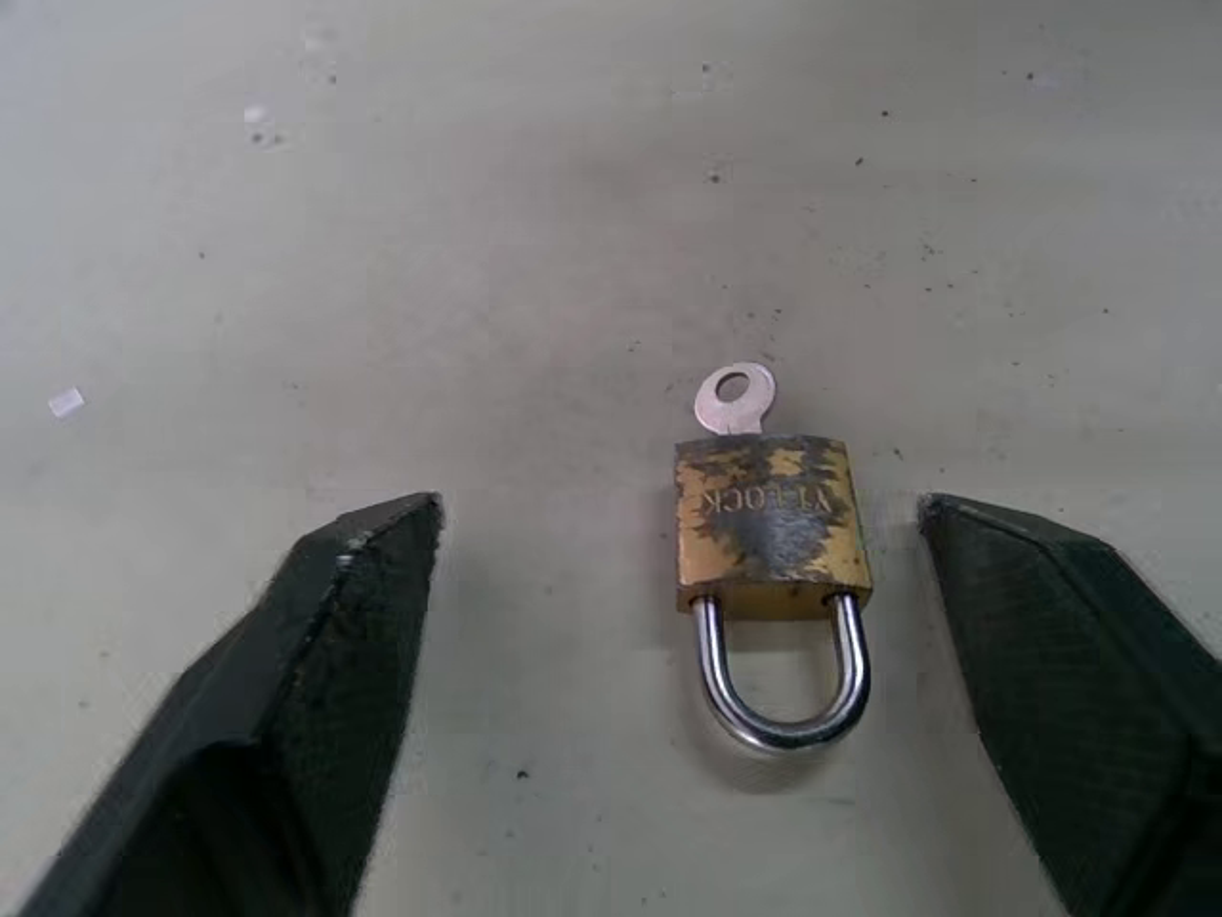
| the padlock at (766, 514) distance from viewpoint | 9.7cm |
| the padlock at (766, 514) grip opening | 2.3cm |
